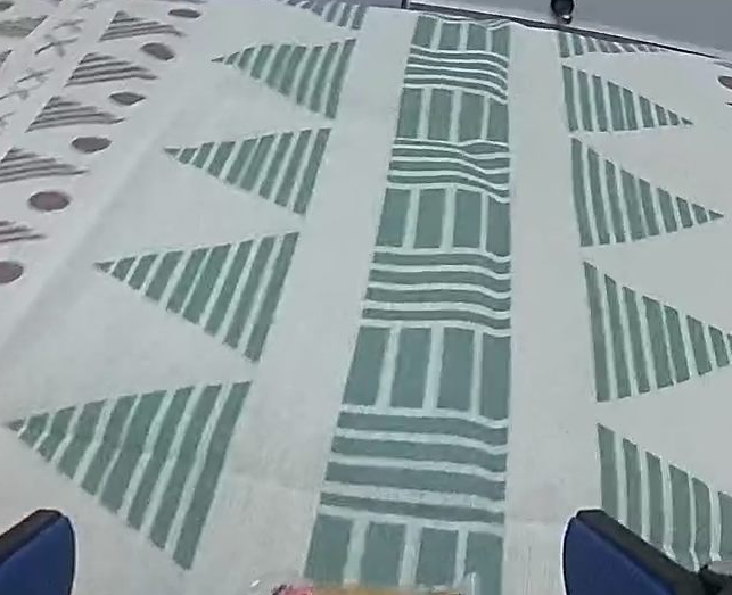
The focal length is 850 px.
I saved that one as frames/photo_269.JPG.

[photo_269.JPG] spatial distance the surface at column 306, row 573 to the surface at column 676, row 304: 0.177 metres
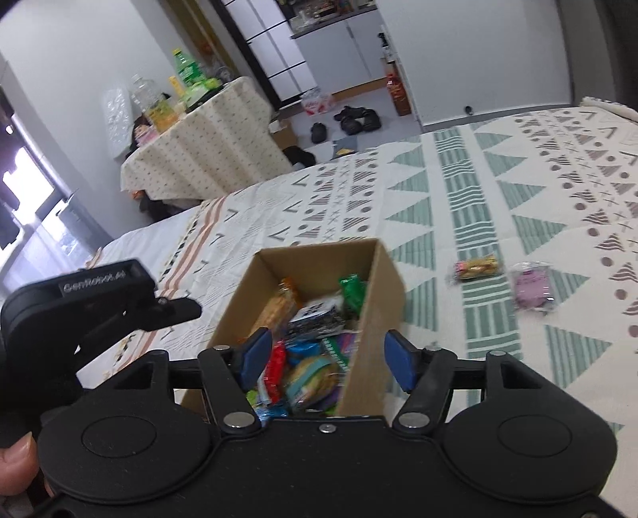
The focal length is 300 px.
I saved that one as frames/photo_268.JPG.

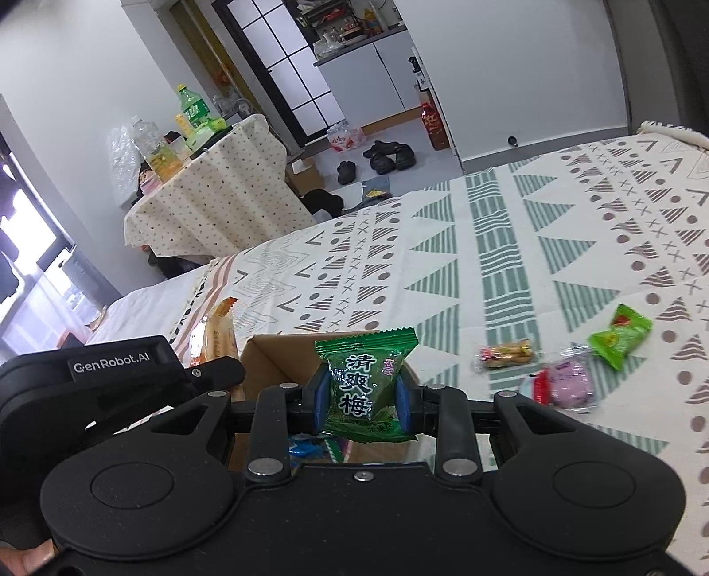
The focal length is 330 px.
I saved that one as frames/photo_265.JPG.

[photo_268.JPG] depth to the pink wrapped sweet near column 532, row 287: 0.239 metres
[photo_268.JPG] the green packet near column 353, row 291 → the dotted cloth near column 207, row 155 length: 0.758 metres
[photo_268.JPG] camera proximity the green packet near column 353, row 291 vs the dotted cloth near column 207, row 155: the green packet
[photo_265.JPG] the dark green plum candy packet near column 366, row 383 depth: 0.122 metres
